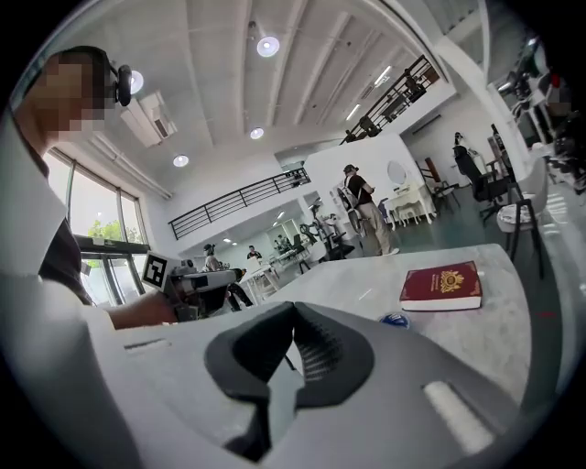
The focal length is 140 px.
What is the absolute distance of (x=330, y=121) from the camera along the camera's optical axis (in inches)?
275.37

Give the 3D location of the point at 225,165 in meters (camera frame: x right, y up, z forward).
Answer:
(-2.993, 2.940, 5.355)

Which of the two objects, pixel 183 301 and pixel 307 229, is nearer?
pixel 183 301

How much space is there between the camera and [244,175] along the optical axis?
5548mm

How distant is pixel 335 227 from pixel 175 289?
5396mm

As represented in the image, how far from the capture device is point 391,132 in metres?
3.396

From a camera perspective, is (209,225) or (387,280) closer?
(387,280)

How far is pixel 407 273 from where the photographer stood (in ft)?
1.338

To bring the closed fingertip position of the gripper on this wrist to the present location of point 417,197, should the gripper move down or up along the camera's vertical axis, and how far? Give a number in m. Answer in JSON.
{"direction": "up", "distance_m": 0.798}

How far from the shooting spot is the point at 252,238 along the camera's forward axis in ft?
23.954

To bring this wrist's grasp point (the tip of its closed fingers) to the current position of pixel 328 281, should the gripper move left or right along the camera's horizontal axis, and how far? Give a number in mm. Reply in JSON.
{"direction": "right", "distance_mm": 224}

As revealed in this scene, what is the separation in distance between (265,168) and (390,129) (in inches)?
202.23

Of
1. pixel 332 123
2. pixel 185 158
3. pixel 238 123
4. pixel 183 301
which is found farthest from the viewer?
pixel 332 123

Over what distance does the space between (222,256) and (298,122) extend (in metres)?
8.272

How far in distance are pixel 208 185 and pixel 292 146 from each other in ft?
14.668

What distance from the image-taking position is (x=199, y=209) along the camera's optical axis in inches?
193.35

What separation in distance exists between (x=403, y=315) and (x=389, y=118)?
20.506 ft

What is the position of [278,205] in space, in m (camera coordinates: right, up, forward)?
(-0.629, 1.113, 5.692)

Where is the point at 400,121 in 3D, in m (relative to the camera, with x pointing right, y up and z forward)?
(3.323, 3.452, 2.926)

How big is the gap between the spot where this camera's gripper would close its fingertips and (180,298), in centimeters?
22.8

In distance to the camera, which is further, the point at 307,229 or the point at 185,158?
the point at 185,158

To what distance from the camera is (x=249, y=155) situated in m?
5.704

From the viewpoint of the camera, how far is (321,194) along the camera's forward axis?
5.765 metres

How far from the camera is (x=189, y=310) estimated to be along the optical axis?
0.202 meters

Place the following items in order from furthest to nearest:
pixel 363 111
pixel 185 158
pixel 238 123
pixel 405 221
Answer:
pixel 363 111 → pixel 238 123 → pixel 185 158 → pixel 405 221

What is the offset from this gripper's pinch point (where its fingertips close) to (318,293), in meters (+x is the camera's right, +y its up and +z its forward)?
(0.144, -0.293, 0.625)

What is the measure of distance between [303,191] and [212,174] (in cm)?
405.9
